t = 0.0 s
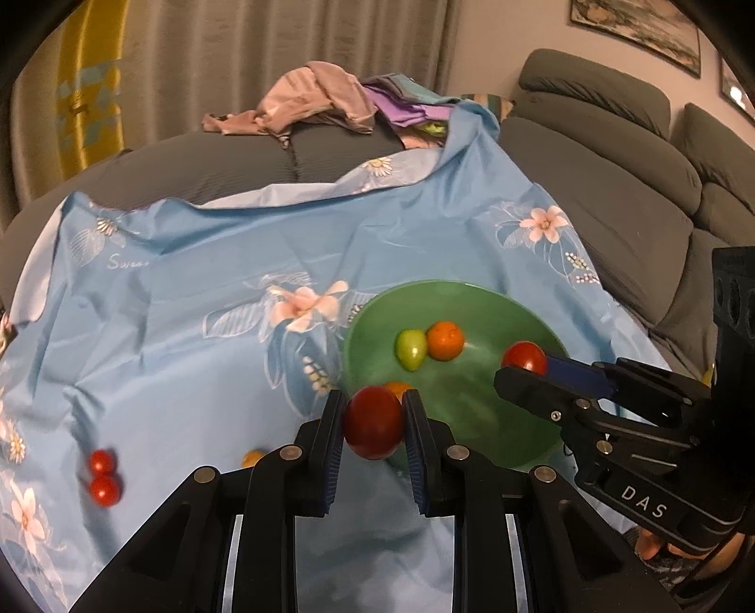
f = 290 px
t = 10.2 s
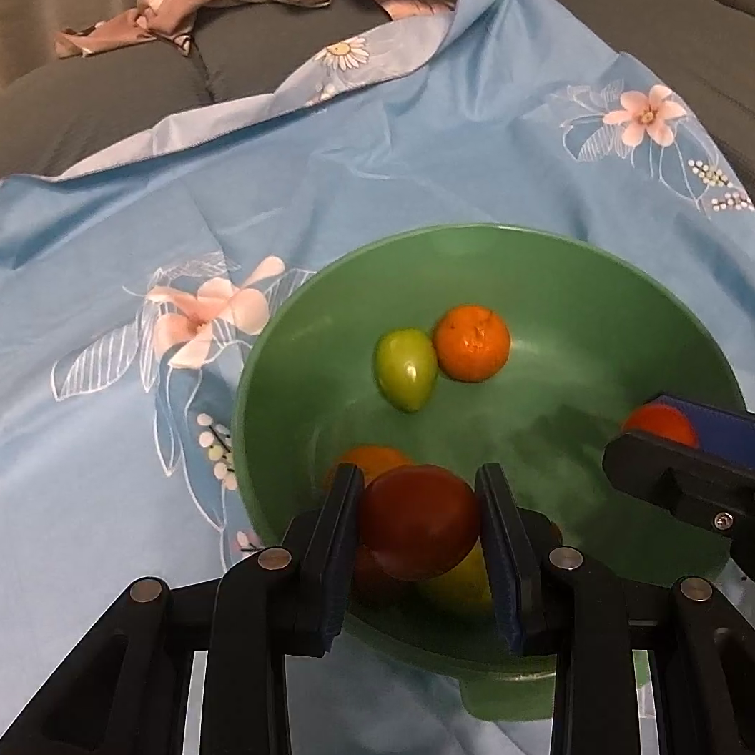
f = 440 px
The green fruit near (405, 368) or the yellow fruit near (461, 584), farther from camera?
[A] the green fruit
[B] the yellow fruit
[A] the green fruit
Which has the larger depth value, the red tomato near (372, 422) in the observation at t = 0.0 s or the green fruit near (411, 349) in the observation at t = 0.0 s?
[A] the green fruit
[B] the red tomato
[A] the green fruit
